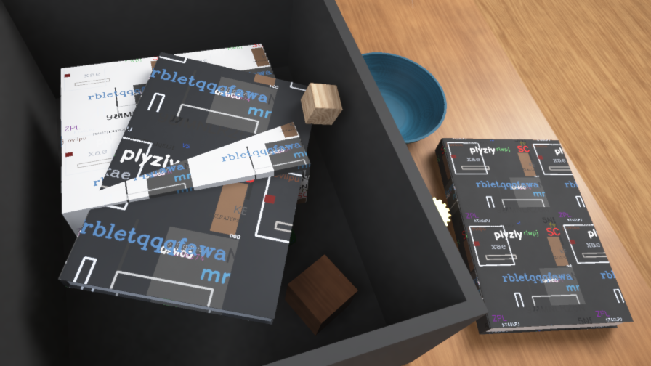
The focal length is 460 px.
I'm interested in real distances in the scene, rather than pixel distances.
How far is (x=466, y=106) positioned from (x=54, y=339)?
52.7 cm

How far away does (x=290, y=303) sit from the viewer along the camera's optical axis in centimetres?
43.7

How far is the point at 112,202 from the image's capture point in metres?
0.339

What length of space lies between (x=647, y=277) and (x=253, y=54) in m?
1.453

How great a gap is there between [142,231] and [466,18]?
592 mm

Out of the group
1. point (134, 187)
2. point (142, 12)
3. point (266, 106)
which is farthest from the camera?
point (142, 12)

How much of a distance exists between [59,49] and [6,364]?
1.079ft

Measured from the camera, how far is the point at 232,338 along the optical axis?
420mm

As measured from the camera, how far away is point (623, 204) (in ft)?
4.979

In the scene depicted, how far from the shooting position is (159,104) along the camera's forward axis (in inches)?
15.40

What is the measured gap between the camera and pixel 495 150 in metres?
0.549

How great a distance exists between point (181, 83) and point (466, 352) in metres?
0.367

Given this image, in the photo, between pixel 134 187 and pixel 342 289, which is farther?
pixel 342 289

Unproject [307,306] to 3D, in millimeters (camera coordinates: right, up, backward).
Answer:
(-15, -108, -399)

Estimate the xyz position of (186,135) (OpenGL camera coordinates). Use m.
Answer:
(-0.115, 0.039, -0.381)

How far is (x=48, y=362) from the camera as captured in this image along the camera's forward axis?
347 mm

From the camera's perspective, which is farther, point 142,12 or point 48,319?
point 142,12

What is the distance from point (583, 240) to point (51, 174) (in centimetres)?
55.8

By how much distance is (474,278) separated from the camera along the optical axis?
465mm

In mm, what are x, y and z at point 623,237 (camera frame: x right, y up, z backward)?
(941, -173, -1449)

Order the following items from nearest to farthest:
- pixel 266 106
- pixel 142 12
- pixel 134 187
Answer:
pixel 134 187
pixel 266 106
pixel 142 12

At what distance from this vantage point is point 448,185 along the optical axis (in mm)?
528

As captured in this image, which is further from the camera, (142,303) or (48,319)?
(142,303)
